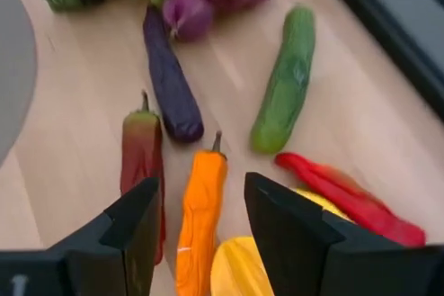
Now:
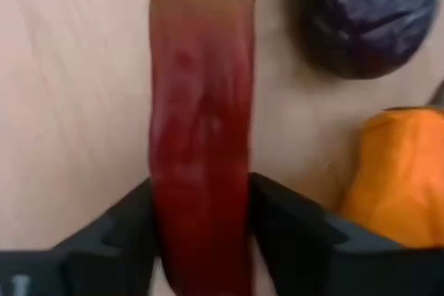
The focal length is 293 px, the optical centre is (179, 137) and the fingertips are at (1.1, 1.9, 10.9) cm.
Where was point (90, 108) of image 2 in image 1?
[92, 171]
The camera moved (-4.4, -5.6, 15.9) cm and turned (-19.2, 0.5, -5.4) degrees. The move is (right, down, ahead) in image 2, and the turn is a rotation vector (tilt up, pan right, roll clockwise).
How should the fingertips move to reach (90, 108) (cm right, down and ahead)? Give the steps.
Same point in image 1: (92, 171)
Lens distortion: small
Corrected for the turn = (92, 171) rotated by (19.2, -0.5, 5.4) degrees = (89, 63)
Parallax in y = 63 - 108 = -45 px
Pixels from centre = 63 - 137 = -74 px
Depth = (focal length · move down - pixels from centre · move ahead) / parallax = (293 · (-5.6) - (-74) · 15.9) / (-45) = (-1640.8 - (-1176.6)) / (-45) = -464.2 / (-45) = 10.3 cm
Right of the camera = (x - centre x) · depth / focal length = (90 - 179) · 10.3 / 293 = -3.1 cm
Down from the camera = (y - centre y) · depth / focal length = (108 - 137) · 10.3 / 293 = -1.0 cm
From the fingertips = (right, down, depth) - fingertips = (-3.1, -1.0, 10.3) - (1.1, 1.9, 10.9) = (-4.2, -2.9, -0.6) cm
Between the fingers? no
